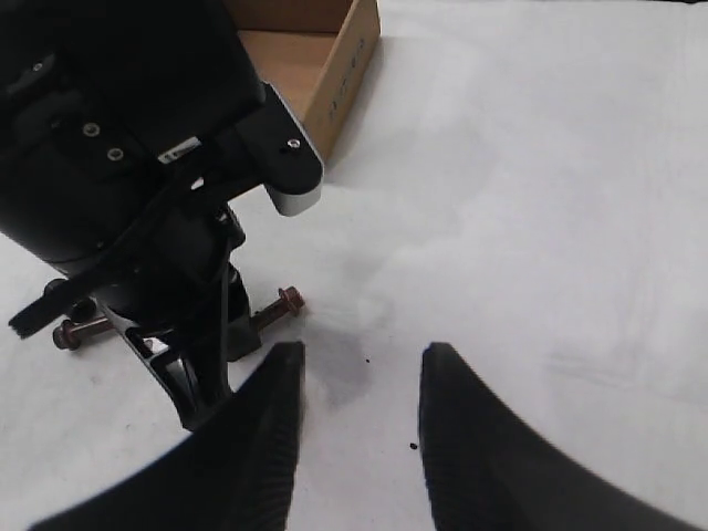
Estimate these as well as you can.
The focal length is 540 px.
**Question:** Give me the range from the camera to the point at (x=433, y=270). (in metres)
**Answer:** 0.34 metres

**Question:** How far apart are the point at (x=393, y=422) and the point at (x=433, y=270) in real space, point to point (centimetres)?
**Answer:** 10 centimetres

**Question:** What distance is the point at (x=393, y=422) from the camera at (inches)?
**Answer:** 12 inches

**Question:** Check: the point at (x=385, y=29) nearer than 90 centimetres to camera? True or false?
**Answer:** true

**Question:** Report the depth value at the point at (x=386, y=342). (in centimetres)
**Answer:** 32 centimetres

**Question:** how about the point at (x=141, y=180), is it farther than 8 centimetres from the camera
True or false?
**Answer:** true

